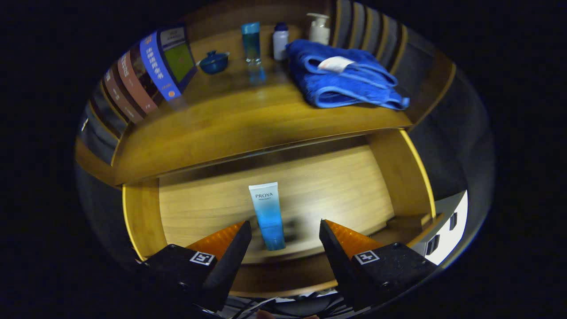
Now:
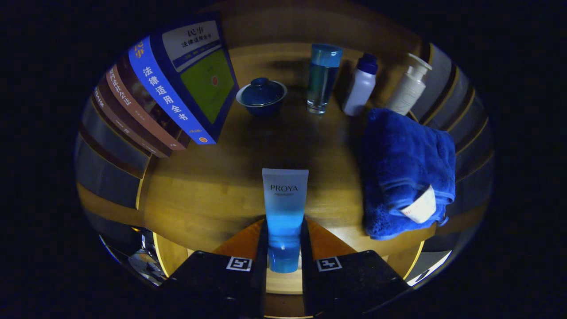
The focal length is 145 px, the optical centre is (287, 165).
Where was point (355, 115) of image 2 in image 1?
[284, 59]
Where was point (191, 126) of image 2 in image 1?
[165, 81]
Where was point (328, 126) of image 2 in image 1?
[262, 68]
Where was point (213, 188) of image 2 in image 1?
[177, 117]
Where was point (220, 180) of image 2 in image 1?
[183, 111]
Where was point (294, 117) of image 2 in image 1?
[237, 70]
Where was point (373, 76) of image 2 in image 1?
[286, 32]
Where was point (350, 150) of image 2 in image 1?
[281, 74]
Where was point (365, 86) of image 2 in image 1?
[282, 38]
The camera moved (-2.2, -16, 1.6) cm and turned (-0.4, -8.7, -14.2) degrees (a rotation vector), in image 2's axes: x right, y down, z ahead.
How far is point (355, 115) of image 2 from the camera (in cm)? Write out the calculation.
Same point in image 1: (284, 59)
Lens distortion: too large to triangulate
Depth by eye ≈ 21.9 cm
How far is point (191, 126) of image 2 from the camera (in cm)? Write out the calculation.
Same point in image 1: (165, 81)
Lens distortion: too large to triangulate
Depth by eye ≈ 15.4 cm
